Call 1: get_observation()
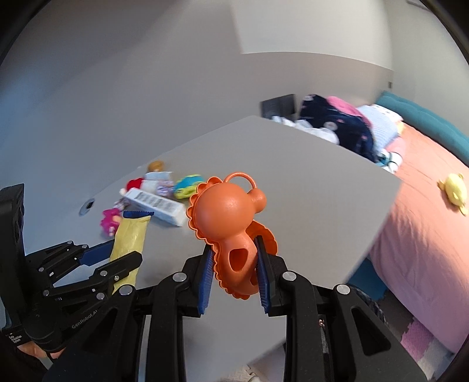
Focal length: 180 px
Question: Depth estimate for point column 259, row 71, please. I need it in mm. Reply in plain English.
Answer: 483 millimetres, roughly.

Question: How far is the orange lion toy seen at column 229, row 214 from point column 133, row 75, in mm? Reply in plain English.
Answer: Approximately 444 millimetres.

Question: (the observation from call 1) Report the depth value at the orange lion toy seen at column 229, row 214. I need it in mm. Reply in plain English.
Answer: Estimated at 96 millimetres.

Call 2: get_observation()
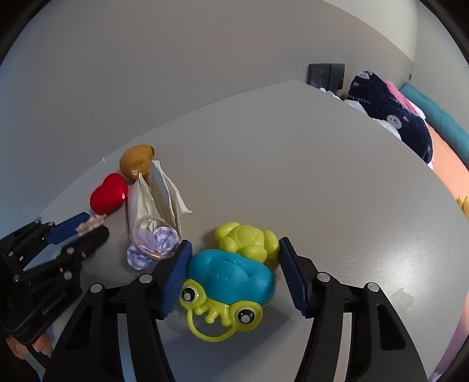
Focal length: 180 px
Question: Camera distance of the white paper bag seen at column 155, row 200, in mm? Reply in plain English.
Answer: Approximately 137 millimetres.

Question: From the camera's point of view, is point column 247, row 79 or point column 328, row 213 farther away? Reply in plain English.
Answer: Point column 247, row 79, it's more distant.

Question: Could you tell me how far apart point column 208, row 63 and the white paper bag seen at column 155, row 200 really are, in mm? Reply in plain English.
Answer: About 215 millimetres, straight-line.

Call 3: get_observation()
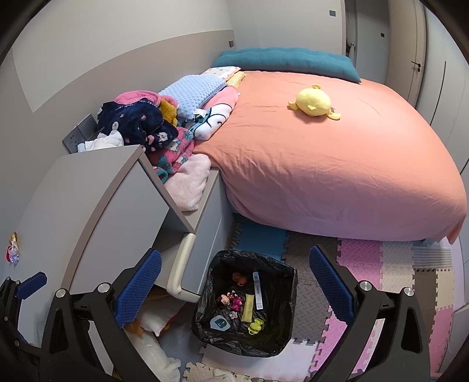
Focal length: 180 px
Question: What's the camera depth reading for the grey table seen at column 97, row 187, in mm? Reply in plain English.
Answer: That's 232 millimetres.

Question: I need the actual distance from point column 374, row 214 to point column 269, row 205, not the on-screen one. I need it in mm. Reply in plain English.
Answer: Roughly 483 millimetres in a straight line.

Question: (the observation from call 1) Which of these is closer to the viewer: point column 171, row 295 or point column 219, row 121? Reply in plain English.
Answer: Looks like point column 171, row 295.

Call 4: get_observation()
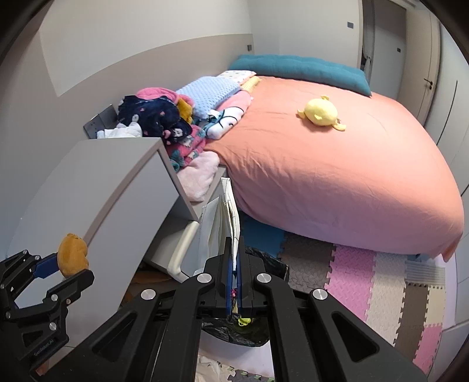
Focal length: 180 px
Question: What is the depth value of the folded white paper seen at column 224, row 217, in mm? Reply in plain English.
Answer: Close to 126 millimetres.

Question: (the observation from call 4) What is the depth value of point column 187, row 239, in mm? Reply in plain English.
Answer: Somewhere near 549 millimetres.

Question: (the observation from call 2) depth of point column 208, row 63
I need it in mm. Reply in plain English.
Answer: Approximately 213 millimetres.

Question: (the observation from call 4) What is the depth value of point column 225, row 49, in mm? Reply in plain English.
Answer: 1330 millimetres, roughly.

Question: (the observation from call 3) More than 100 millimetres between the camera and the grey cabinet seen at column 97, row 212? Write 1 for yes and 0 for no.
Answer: 1

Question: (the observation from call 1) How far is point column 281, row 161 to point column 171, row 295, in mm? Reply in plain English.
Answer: Around 324 millimetres, point to point.

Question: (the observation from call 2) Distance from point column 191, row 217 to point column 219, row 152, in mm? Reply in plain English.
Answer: It comes to 81 millimetres.

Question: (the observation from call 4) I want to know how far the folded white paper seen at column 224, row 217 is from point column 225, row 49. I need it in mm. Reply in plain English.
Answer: Just about 1898 millimetres.

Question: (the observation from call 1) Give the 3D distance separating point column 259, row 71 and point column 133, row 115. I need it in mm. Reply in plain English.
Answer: Estimated: 412 millimetres.

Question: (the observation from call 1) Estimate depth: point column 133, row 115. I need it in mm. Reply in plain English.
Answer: Point column 133, row 115 sits about 369 millimetres away.

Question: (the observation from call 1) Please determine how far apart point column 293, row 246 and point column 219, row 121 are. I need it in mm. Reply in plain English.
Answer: Estimated: 441 millimetres.

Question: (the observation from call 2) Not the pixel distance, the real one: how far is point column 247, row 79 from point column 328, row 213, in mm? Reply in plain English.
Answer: It's about 260 millimetres.

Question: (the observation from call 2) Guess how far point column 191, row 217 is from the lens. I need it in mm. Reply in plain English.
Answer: Roughly 148 millimetres.

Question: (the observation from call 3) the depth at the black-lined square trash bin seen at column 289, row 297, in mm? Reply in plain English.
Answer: Around 549 millimetres.

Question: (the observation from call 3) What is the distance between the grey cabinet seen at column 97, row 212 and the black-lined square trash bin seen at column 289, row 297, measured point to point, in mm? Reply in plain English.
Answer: I'd say 620 millimetres.

